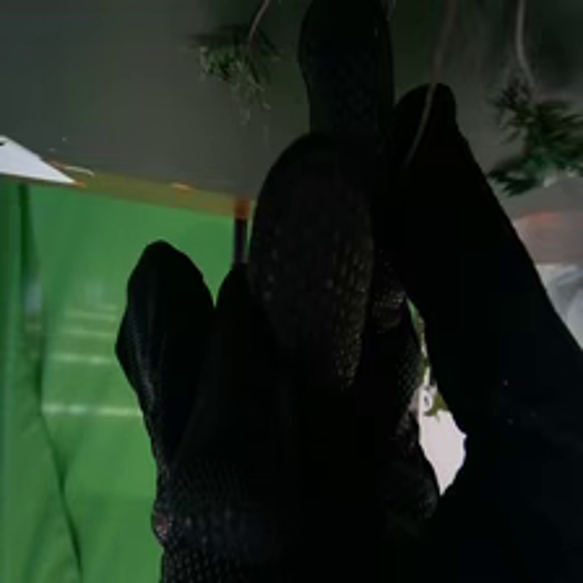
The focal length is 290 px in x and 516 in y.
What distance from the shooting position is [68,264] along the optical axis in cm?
112.6

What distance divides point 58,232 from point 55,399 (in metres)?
0.363

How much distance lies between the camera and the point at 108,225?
3.798 ft

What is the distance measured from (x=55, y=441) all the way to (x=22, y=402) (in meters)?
0.139

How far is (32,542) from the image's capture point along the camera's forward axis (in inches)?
44.33

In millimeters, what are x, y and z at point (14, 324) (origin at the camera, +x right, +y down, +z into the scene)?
(-1041, 73, 1084)

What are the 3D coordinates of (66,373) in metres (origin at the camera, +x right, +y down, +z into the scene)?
(-0.889, 0.185, 1.135)

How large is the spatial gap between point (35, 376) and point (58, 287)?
205 mm

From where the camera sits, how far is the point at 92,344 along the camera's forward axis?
1156 mm

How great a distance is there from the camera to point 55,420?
113.1cm

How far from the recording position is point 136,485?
1.204 metres

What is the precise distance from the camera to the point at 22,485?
1.108 m

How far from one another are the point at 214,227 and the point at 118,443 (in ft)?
2.072

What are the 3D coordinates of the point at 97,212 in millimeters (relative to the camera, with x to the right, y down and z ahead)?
(-774, -171, 1147)

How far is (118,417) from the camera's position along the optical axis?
1.187m

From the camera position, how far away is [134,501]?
1203 mm

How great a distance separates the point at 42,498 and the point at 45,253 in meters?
0.533

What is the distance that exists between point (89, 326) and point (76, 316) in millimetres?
50
